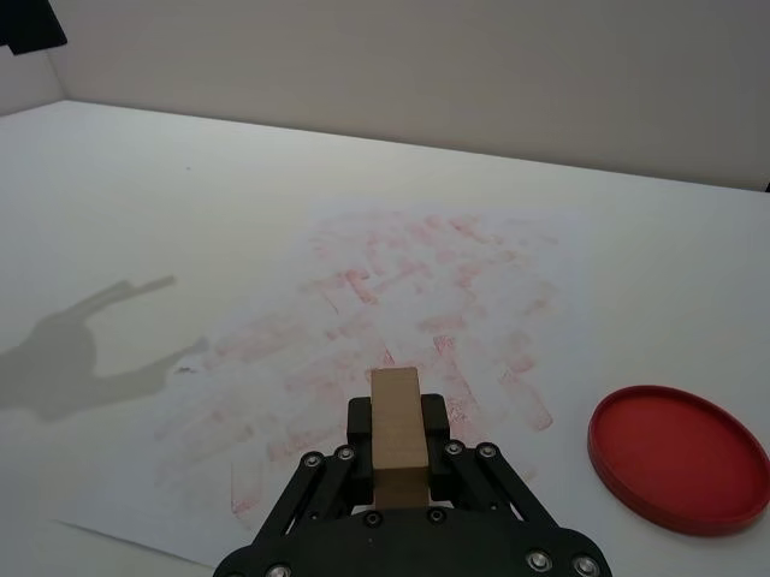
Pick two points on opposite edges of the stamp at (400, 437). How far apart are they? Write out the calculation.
True span ≈ 1.7 cm
Opposite edges: (370, 439), (426, 437)
Span in the image = √((426 − 370)² + (439 − 437)²) = 56 px
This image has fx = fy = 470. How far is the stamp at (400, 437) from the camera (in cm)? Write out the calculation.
Depth = focal length × true span / span in the image = 470 × 1.7 / 56 = 14.3 cm
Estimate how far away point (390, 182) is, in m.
0.420
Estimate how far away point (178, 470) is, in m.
0.196
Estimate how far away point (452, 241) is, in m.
0.332
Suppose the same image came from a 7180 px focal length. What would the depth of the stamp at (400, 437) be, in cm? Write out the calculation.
Depth = focal length × true span / span in the image = 7180 × 1.7 / 56 = 218.0 cm
